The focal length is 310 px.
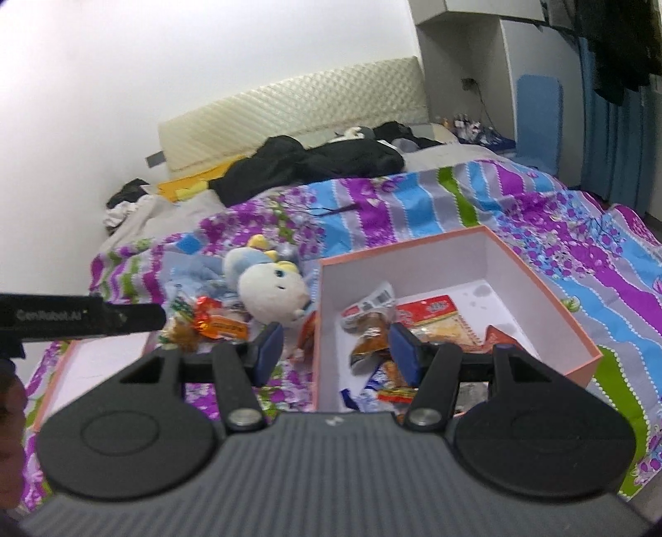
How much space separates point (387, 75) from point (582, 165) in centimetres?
162.0

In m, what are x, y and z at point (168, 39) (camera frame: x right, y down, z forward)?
(-1.173, -1.515, 1.499)

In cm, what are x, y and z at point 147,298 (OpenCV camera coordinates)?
(-55.3, 12.6, 77.1)

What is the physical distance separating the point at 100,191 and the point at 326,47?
1.818 m

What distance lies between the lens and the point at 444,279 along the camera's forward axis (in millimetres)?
558

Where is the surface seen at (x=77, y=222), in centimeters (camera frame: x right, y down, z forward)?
(-156.9, -20.2, 136.8)

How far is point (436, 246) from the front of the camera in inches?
20.74

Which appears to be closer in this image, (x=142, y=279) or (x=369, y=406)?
(x=369, y=406)

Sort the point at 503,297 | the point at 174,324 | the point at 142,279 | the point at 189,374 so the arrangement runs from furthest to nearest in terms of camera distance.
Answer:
1. the point at 142,279
2. the point at 174,324
3. the point at 503,297
4. the point at 189,374

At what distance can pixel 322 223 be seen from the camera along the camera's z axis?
754 millimetres

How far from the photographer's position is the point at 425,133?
1570mm

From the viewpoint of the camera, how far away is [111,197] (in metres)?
1.751

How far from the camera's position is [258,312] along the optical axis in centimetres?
49.9

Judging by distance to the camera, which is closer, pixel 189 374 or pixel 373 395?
pixel 189 374

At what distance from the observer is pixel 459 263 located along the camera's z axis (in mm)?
542

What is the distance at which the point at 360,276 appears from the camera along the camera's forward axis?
549mm

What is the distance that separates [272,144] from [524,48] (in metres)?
1.620

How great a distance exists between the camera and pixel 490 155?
1.012m

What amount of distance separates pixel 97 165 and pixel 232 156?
1.026m

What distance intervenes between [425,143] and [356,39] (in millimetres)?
976

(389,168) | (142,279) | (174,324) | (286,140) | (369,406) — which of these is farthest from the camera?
(286,140)

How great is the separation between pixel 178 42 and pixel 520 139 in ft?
7.684

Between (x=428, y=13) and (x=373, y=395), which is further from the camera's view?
(x=428, y=13)
